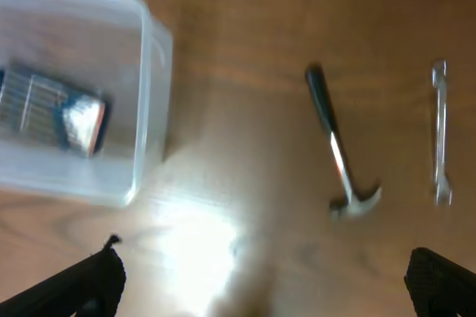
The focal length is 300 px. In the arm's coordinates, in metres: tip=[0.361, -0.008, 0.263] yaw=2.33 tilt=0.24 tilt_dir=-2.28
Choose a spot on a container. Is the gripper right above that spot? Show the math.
Container: pixel (93, 40)
Where the gripper would land: (269, 150)
Error right in the picture ≈ -0.207 m
Error up in the picture ≈ 0.128 m
Picture right, in the arm's axes = (cos(yaw), sin(yaw)) = (cos(2.33), sin(2.33)) = (-0.688, 0.725)
Picture up, in the arm's axes = (-sin(yaw), cos(yaw)) = (-0.725, -0.688)
Move = error right · picture right + error up · picture up = -0.207 · (-0.688, 0.725) + 0.128 · (-0.725, -0.688) = (0.050, -0.238) m
New position = tip + move = (0.361, -0.008) + (0.050, -0.238) = (0.411, -0.246) m
Length of the move = √(0.050² + (-0.238)²) = 0.243 m
Lined up (within 0.02 m)? 0.243 ≥ 0.02, so no
